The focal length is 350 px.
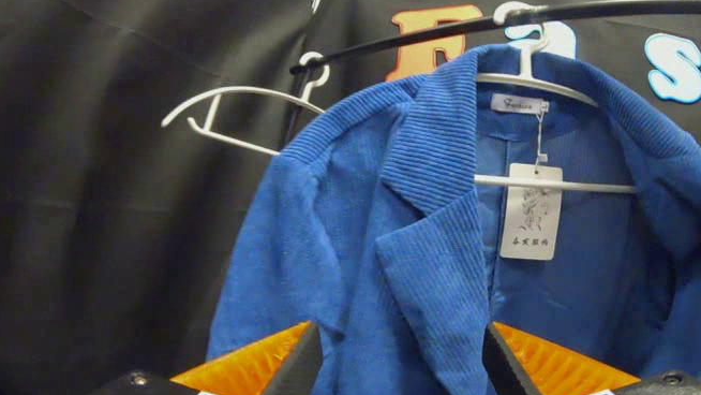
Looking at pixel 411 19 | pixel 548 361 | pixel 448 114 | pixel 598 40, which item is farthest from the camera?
pixel 411 19

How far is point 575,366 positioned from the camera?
92 millimetres

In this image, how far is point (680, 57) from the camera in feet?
1.657

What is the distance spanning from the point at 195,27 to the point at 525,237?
81.7cm

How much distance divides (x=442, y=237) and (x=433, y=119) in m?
0.091

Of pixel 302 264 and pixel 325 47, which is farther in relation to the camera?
pixel 325 47

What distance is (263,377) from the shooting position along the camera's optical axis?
0.106 metres

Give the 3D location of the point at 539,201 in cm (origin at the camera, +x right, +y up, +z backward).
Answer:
(15.3, -0.7, -25.0)

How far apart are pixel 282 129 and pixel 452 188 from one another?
94.8cm

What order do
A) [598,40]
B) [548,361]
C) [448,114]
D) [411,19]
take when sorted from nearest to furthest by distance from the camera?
[548,361], [448,114], [598,40], [411,19]

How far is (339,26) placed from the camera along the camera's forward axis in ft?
3.368

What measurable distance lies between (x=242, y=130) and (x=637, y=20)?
1186 millimetres

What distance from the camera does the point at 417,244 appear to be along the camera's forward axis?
22.0cm

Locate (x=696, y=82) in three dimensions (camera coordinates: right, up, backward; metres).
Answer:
(0.871, 0.308, -0.483)

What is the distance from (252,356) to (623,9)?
365 millimetres

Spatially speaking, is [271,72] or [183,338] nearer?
[183,338]

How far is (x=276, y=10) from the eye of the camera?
0.901 meters

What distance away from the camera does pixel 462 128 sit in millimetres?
218

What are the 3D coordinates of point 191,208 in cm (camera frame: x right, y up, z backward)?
(-39.0, -4.0, -77.4)

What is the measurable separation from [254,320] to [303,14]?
3.770ft

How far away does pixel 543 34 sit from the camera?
0.246 meters

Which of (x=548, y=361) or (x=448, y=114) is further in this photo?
(x=448, y=114)

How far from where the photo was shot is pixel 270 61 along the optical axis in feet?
3.141
